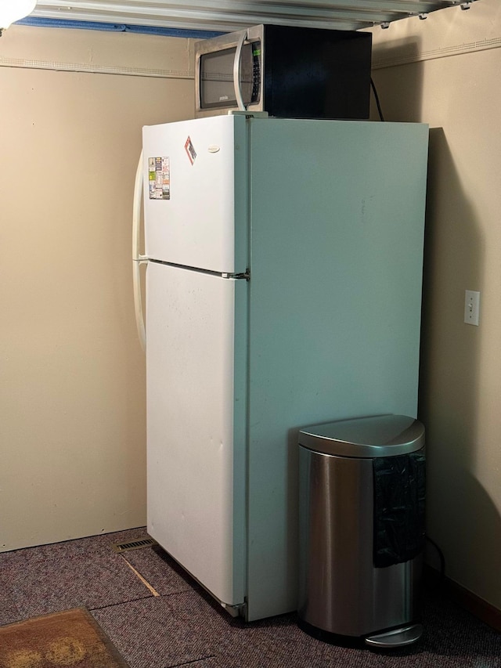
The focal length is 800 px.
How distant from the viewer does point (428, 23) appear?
2.88m

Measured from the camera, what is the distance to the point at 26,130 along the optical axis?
318 cm

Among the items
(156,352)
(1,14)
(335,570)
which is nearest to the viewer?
(1,14)

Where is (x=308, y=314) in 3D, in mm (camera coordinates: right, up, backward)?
(197, 67, -2738)

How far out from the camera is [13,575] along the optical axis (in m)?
3.18

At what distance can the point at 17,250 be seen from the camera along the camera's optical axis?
324 cm

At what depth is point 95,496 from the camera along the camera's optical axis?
3.54m

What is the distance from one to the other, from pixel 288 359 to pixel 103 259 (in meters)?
1.08

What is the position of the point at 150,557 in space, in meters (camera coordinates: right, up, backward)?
(-0.42, -0.93, -3.34)

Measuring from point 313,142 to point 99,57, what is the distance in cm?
114

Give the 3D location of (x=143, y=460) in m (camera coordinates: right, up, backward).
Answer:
(-0.48, -0.57, -3.61)

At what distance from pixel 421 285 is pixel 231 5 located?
3.93ft

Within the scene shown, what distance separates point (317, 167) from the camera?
2664mm

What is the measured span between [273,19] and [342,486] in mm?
1766

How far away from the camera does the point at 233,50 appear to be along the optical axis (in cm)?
279

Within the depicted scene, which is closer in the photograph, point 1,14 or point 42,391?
point 1,14

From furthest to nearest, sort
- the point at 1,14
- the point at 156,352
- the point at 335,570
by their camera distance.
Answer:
the point at 156,352 → the point at 335,570 → the point at 1,14

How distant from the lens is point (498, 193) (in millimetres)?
2662

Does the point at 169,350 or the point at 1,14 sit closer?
the point at 1,14

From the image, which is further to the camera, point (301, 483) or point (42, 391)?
point (42, 391)

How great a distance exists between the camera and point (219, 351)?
269 centimetres

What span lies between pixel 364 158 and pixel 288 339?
669 mm

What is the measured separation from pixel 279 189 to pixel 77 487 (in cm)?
167
